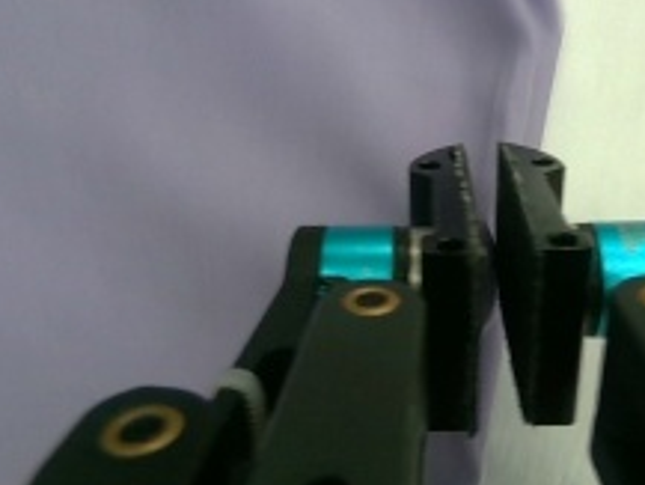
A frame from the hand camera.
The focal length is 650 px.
How far back from the lens is the spot at pixel (429, 171)?
1) 7 cm
2) 10 cm

2

Okay, the spot at pixel (367, 340) versus the spot at pixel (191, 233): which one's closer to the camera?
1) the spot at pixel (191, 233)
2) the spot at pixel (367, 340)

2

So how far away from us is the spot at pixel (494, 382) in this picture?
1) 20 cm
2) 3 cm
3) 5 cm
4) 10 cm

4

